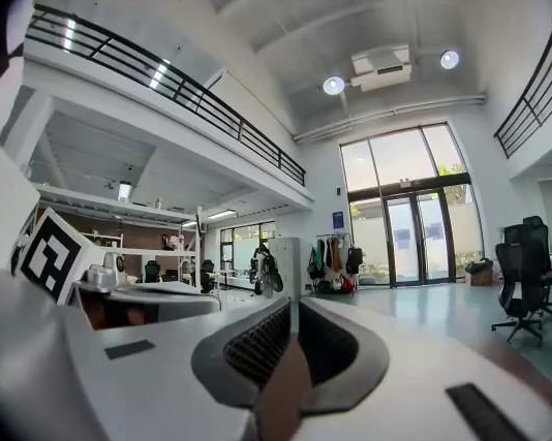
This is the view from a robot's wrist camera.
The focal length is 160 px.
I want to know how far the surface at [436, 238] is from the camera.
about 275.2 centimetres
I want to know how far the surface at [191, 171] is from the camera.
about 275.6 centimetres
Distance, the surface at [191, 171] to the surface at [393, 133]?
about 559.9 centimetres
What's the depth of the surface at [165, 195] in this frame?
about 370.1 centimetres
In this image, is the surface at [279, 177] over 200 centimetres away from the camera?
yes
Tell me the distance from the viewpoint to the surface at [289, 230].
about 497.9 centimetres
